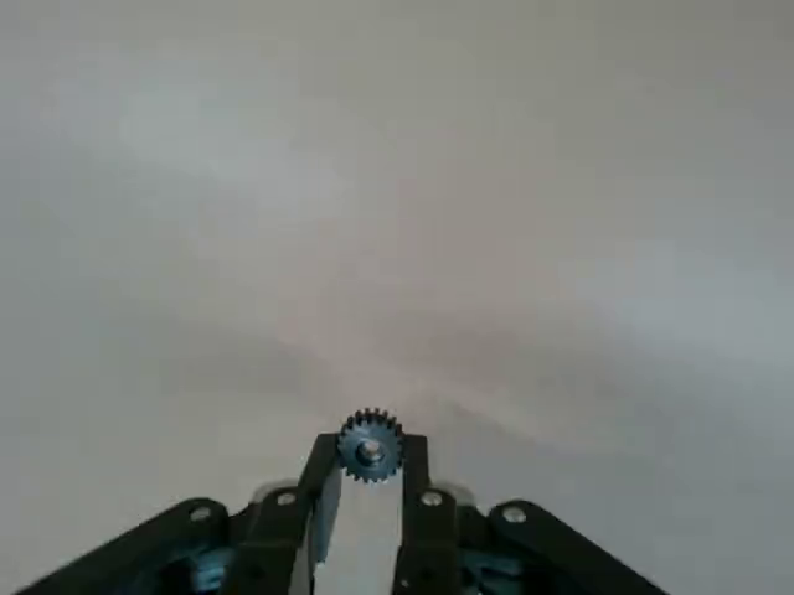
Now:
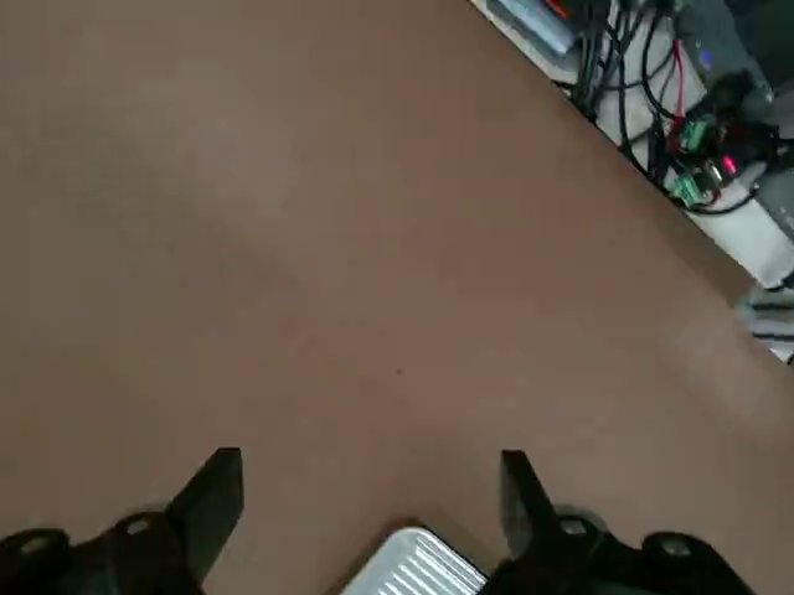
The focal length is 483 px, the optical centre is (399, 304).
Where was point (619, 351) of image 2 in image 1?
out of view
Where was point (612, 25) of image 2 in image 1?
out of view
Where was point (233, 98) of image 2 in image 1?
out of view
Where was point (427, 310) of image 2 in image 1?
out of view
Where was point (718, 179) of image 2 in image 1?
out of view
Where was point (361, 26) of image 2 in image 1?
out of view
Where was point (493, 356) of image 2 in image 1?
out of view
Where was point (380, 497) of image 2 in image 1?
out of view
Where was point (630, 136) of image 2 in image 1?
out of view
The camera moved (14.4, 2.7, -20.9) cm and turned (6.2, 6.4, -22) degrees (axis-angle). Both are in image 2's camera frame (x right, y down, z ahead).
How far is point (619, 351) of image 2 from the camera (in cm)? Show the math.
Same point in image 1: out of view, so can't triangulate
Estimated depth ≈ 45.6 cm
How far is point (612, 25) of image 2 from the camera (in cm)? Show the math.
Same point in image 1: out of view, so can't triangulate
Estimated depth ≈ 45.7 cm
